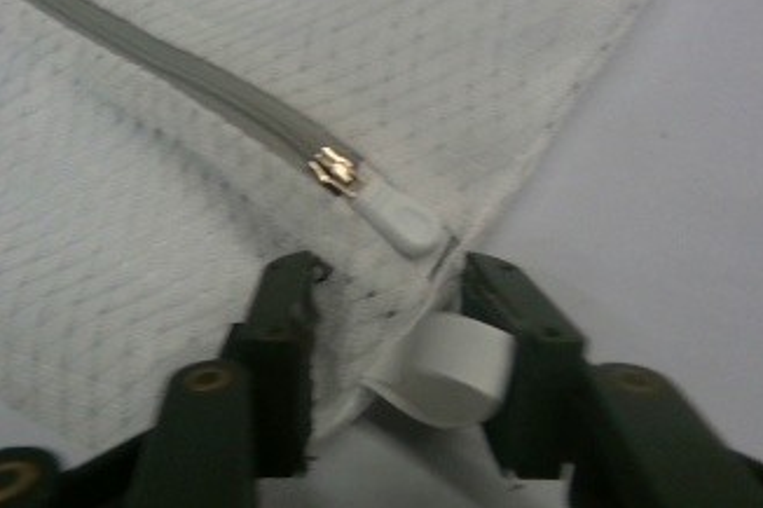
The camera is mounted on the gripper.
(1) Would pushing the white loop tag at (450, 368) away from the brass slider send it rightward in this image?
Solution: yes
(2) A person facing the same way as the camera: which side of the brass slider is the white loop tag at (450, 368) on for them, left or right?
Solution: right
